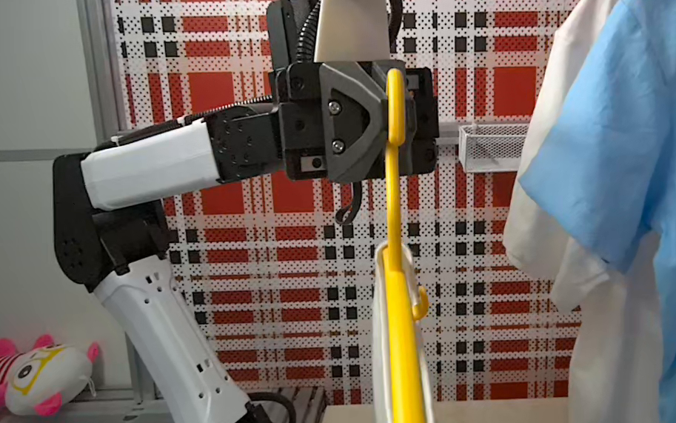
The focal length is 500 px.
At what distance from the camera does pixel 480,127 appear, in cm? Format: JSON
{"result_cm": 73.7}

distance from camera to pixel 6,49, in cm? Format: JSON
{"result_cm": 85.6}

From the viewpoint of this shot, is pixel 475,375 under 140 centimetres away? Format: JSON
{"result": true}

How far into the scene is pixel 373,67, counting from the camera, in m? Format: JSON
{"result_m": 0.307}

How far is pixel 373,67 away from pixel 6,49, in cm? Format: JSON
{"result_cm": 76.7}

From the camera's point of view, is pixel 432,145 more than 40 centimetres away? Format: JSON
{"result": false}

